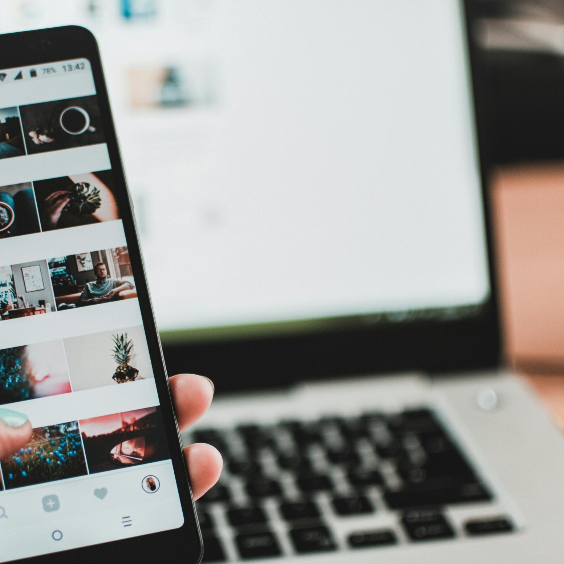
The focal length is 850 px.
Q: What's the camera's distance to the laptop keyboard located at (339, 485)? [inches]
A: ~11.2 in
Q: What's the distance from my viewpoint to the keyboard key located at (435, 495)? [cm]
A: ~27.6 cm
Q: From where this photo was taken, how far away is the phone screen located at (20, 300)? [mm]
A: ~246 mm
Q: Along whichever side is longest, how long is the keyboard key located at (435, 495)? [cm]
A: ~3.4 cm
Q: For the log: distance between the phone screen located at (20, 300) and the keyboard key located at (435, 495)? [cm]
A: ~14.6 cm
